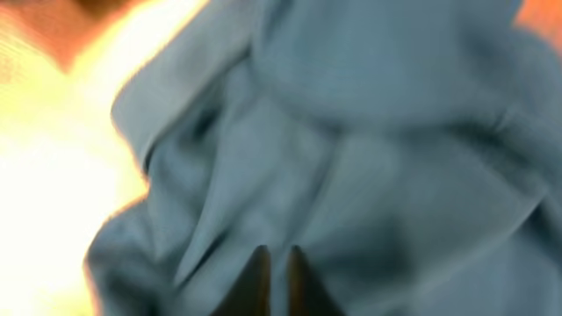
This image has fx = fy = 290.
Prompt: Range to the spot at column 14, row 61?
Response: Around 6.5 inches

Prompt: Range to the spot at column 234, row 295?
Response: Around 2.4 inches

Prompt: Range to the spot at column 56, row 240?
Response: Around 6.9 inches

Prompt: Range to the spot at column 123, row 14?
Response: Around 6.8 inches

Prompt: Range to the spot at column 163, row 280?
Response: Around 6.7 inches

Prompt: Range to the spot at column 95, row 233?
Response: Around 7.0 inches

